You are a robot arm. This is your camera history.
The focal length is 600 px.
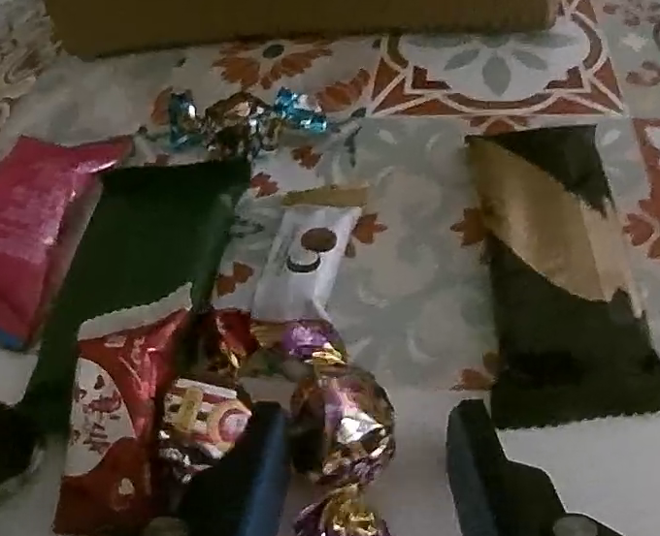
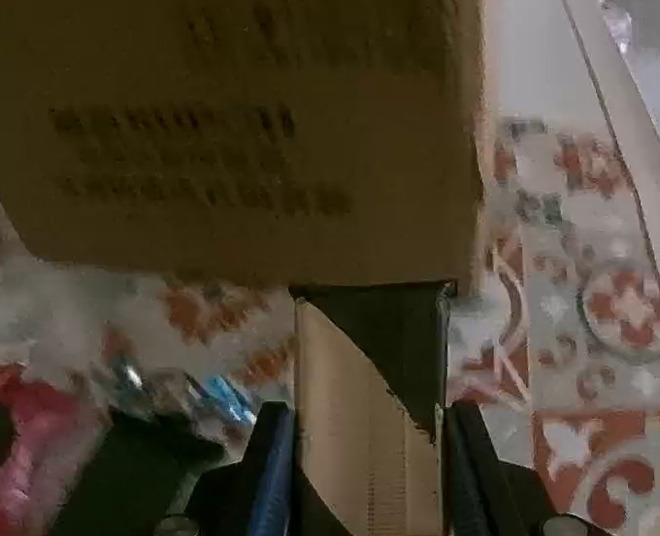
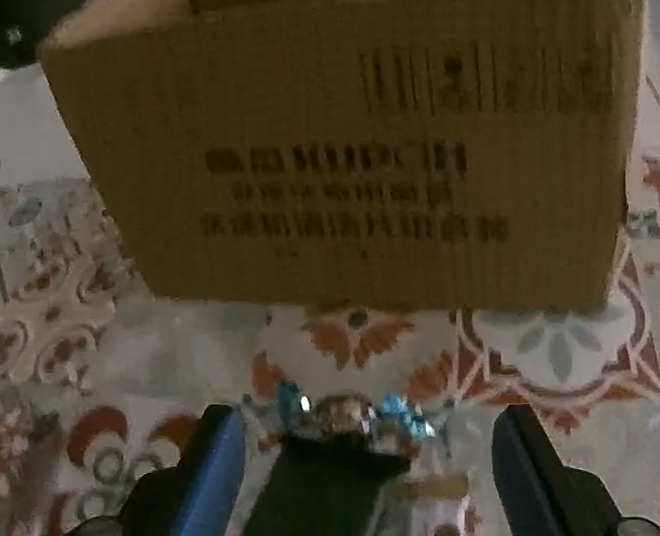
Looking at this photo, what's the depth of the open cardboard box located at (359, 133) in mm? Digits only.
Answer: 210
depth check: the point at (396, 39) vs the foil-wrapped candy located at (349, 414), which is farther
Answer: foil-wrapped candy located at (349, 414)
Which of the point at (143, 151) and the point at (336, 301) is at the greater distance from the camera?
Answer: point at (336, 301)
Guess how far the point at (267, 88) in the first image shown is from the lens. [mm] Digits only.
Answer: 223
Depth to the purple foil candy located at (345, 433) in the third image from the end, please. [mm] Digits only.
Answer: 109
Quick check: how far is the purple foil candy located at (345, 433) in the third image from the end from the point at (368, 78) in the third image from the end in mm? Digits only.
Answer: 146
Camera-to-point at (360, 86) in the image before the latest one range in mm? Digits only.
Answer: 173
